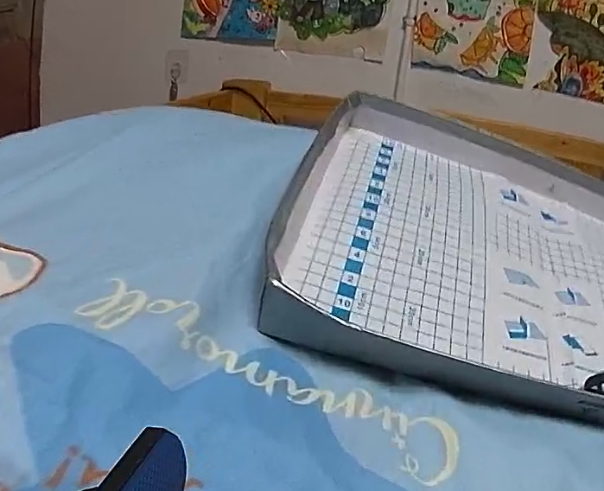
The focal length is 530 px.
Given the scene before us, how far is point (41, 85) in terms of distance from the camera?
139.0 cm

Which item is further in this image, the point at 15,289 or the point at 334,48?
the point at 334,48

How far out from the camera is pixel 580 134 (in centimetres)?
108.6

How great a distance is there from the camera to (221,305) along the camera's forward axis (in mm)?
265

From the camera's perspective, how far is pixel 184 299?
0.25 meters

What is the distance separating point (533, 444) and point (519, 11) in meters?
1.07

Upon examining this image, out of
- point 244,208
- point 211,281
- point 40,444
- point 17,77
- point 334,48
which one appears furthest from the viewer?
point 17,77

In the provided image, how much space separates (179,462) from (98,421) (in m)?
0.09

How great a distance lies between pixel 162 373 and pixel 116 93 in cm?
129.5

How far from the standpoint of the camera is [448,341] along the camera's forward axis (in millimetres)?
287

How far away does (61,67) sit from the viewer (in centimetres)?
135.6

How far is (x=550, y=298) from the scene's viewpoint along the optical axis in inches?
12.96

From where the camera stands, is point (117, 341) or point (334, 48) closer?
point (117, 341)

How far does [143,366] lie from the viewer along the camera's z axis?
213 millimetres

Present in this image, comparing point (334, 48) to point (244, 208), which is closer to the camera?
point (244, 208)

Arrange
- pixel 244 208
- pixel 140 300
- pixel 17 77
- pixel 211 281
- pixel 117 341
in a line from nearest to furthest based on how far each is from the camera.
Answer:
1. pixel 117 341
2. pixel 140 300
3. pixel 211 281
4. pixel 244 208
5. pixel 17 77

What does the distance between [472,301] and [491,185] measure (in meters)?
0.15

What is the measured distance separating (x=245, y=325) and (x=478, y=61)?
1.03 metres

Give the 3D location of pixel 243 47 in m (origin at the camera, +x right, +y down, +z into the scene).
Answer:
(-0.154, -0.471, 1.216)

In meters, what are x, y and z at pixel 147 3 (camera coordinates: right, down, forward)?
(-0.419, -0.614, 1.236)

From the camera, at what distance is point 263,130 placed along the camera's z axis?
0.46 m

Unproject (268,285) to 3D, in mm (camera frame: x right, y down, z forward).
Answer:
(-16, 19, 253)

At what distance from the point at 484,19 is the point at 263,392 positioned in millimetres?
1084
